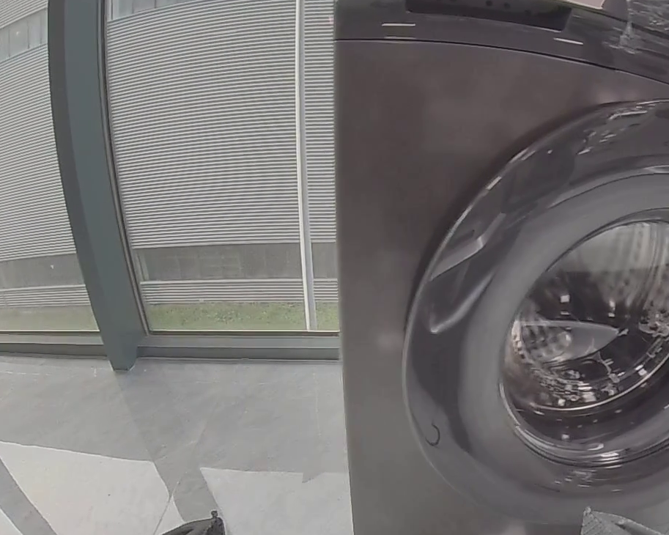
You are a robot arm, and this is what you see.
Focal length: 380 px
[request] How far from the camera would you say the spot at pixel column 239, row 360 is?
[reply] 119.0 cm.
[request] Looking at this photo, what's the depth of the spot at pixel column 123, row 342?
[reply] 115.3 cm.
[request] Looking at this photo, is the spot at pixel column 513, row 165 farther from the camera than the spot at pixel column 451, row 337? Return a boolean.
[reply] False
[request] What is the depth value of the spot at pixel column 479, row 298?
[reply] 28.4 cm.
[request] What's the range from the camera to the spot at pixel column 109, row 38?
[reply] 98.0 cm.
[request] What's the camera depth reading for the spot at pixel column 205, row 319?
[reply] 124.2 cm.
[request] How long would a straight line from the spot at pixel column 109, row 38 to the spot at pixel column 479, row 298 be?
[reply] 125.6 cm.
